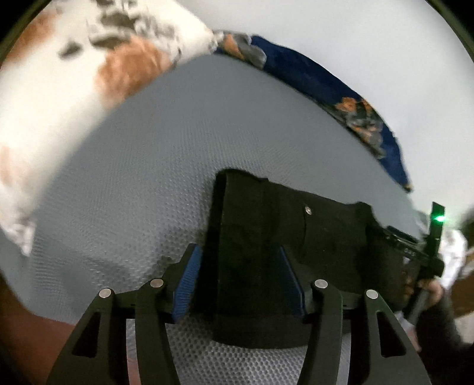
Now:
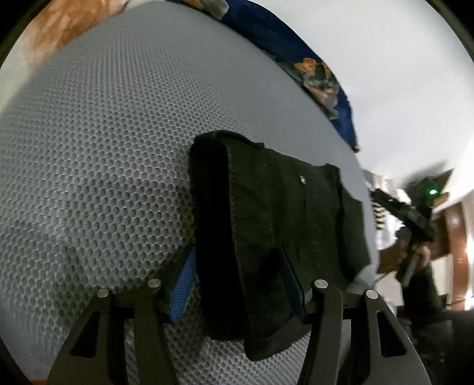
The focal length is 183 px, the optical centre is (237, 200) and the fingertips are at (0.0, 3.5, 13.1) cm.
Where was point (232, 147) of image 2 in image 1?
[231, 179]
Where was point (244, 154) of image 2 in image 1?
[242, 184]
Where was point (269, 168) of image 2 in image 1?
[266, 196]
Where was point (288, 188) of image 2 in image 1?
[284, 212]
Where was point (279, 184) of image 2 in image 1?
[275, 209]
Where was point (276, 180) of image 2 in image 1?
[272, 206]
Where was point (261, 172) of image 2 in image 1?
[257, 198]
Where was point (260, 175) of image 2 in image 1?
[255, 200]
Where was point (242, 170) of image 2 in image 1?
[237, 195]
